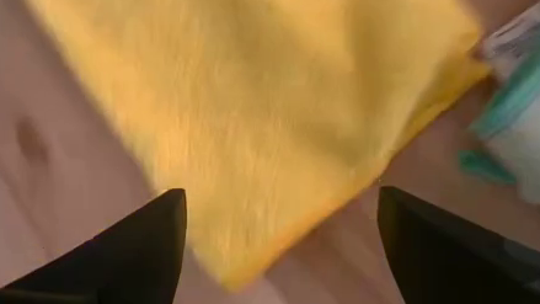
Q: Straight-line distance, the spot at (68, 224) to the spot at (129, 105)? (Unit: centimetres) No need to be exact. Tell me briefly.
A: About 8 centimeters.
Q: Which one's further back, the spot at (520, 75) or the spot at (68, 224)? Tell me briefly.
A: The spot at (68, 224).
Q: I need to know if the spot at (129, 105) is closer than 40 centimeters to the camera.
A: Yes
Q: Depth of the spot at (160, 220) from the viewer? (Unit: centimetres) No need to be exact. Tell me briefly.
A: It's 8 centimeters away.
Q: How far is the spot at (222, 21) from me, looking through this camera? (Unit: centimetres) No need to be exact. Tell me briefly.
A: Approximately 19 centimeters.
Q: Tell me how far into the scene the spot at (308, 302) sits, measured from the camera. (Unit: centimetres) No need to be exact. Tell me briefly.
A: About 18 centimeters from the camera.
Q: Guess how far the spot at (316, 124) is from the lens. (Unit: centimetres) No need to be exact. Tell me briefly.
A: 18 centimeters or so.
